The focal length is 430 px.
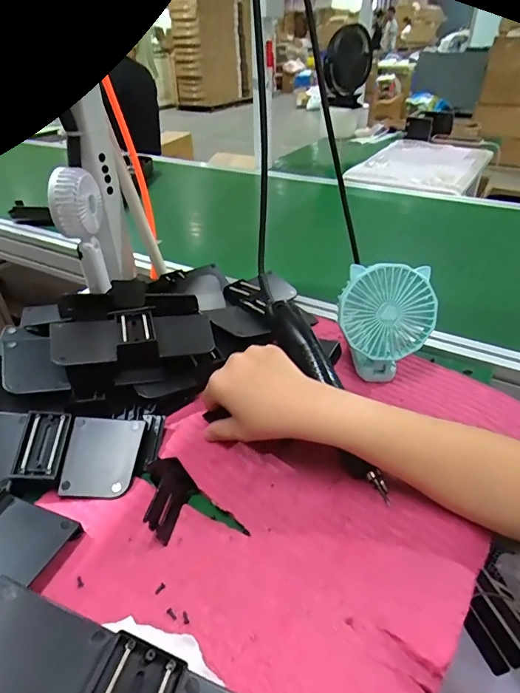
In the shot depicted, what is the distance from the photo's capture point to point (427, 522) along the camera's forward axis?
34.9 centimetres

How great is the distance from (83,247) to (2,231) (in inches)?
19.26

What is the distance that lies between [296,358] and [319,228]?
937 millimetres

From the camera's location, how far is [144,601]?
0.304m

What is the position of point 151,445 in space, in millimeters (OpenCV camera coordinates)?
(-103, 95, 412)

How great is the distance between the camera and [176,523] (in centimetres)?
35.2

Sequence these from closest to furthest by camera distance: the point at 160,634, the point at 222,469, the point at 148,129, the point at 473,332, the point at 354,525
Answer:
the point at 160,634 → the point at 354,525 → the point at 222,469 → the point at 473,332 → the point at 148,129

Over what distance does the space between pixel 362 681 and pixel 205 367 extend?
0.981ft

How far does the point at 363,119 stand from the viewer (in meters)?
1.635

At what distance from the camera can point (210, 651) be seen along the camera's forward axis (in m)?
0.279

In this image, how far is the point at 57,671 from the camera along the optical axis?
19.6 centimetres

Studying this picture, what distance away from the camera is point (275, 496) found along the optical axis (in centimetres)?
37.1

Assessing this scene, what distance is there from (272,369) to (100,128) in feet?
1.472

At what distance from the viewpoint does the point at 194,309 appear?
60.0 centimetres

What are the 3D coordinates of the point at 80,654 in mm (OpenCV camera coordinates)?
(-84, 145, 203)

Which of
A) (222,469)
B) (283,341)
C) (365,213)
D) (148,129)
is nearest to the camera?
(222,469)

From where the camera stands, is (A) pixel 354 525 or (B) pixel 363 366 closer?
(A) pixel 354 525

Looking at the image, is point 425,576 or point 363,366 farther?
point 363,366

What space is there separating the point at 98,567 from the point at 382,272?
14.26 inches

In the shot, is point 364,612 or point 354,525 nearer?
point 364,612

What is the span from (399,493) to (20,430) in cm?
33.9

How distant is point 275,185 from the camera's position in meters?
1.330

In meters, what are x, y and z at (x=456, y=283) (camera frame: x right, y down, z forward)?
(0.549, -0.176, 1.203)
